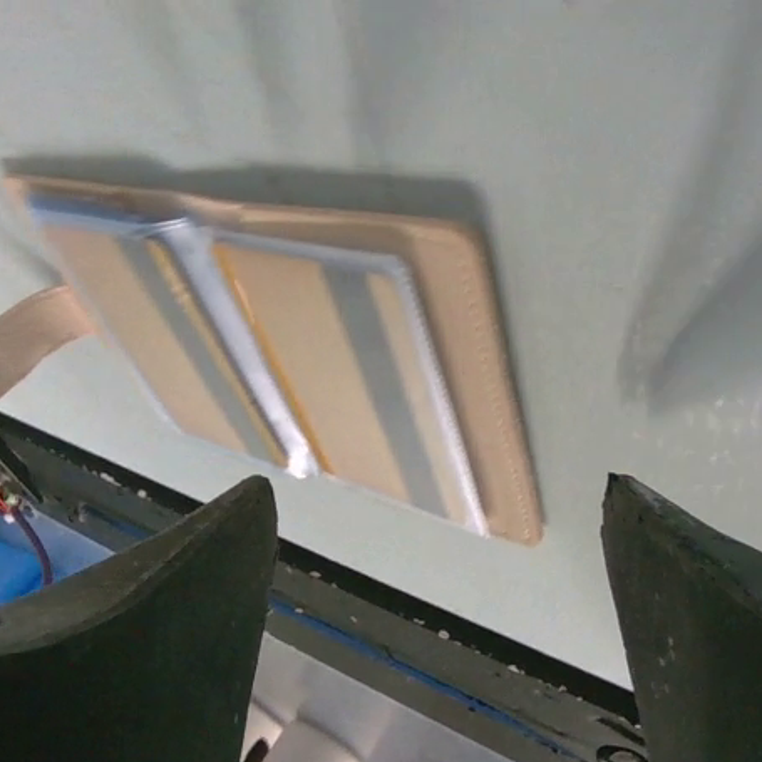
Taken left-right from the claw, the tan bifold card holder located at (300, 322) is located 3.4 centimetres to the left.
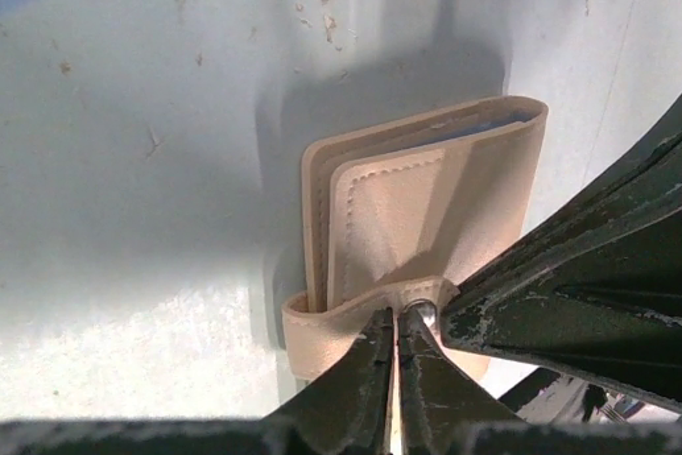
Taken left-right from the claw, the tan bifold card holder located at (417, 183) is located 0.6 centimetres to the right.
